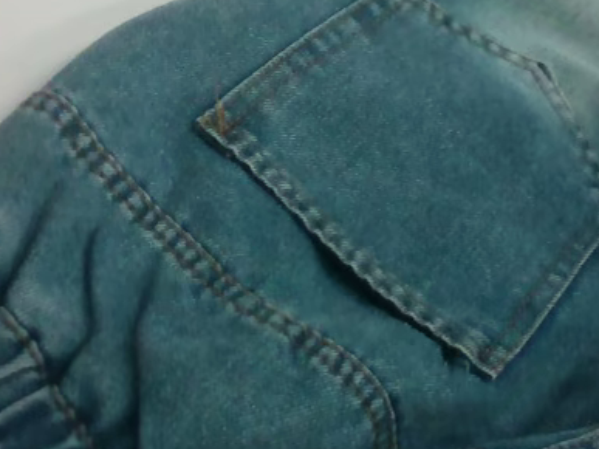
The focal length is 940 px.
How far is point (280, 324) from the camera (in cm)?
26.6
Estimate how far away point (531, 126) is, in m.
0.35
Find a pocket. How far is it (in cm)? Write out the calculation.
Location: (427, 149)
Endpoints: (305, 37), (570, 281)
Size in the image = √((570 - 305)² + (281 - 37)²) = 360 px
True size ≈ 12.3 cm
Depth = focal length × true size / size in the image = 940 × 12.3 / 360 = 32.1 cm
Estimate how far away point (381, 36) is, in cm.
33.8
